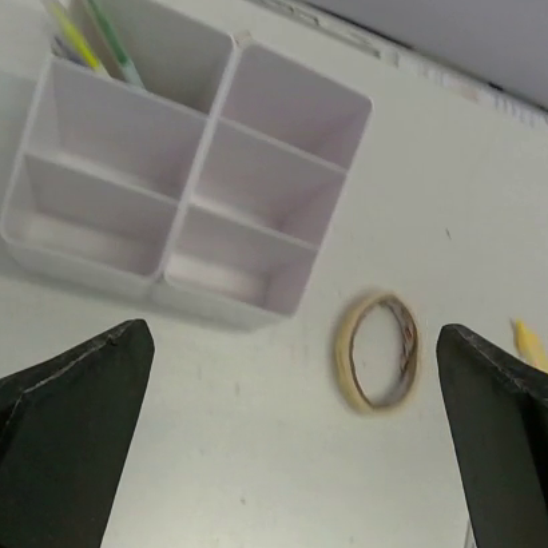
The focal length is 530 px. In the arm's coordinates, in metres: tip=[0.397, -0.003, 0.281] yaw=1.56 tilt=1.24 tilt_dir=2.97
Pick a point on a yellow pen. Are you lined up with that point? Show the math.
Yellow pen: pixel (55, 8)
Going straight down, the gripper lands at: (153, 403)
Error right in the image ≈ -0.091 m
Error up in the image ≈ 0.198 m
Image right, in the arm's axes = (cos(yaw), sin(yaw)) = (cos(1.56), sin(1.56)) = (0.011, 1.000)
Image up, in the arm's axes = (-sin(yaw), cos(yaw)) = (-1.000, 0.011)
Move = error right × image right + error up × image up = -0.091 × (0.011, 1.000) + 0.198 × (-1.000, 0.011) = (-0.199, -0.089) m
Goal = tip + move = (0.397, -0.003) + (-0.199, -0.089) = (0.198, -0.092) m
Length of the move = √((-0.199)² + (-0.089)²) = 0.218 m
Lined up (within 0.02 m)? 0.218 ≥ 0.02, so no
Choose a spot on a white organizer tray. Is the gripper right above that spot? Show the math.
White organizer tray: pixel (185, 193)
Going straight down, the gripper lands at: (153, 403)
Error right in the image ≈ -0.006 m (measured parallel to the ground, though from here the point appears right of the landing spot)
Error up in the image ≈ 0.118 m
Image right, in the arm's axes = (cos(yaw), sin(yaw)) = (cos(1.56), sin(1.56)) = (0.011, 1.000)
Image up, in the arm's axes = (-sin(yaw), cos(yaw)) = (-1.000, 0.011)
Move = error right × image right + error up × image up = -0.006 × (0.011, 1.000) + 0.118 × (-1.000, 0.011) = (-0.118, -0.005) m
Goal = tip + move = (0.397, -0.003) + (-0.118, -0.005) = (0.279, -0.008) m
Length of the move = √((-0.118)² + (-0.005)²) = 0.118 m
Lined up (within 0.02 m)? 0.118 ≥ 0.02, so no
